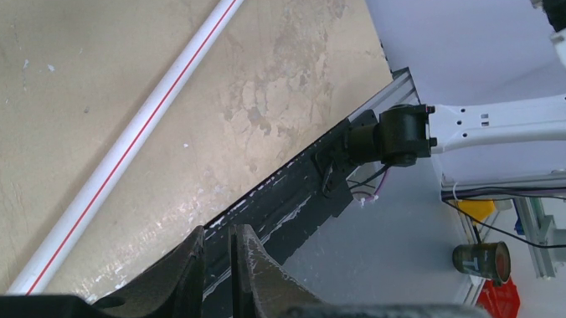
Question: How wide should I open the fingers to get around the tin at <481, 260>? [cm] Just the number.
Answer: 7.5

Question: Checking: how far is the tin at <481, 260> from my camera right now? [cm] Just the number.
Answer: 76.1

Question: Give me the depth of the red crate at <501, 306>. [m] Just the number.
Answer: 2.558

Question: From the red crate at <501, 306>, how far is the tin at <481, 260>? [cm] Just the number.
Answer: 237.8

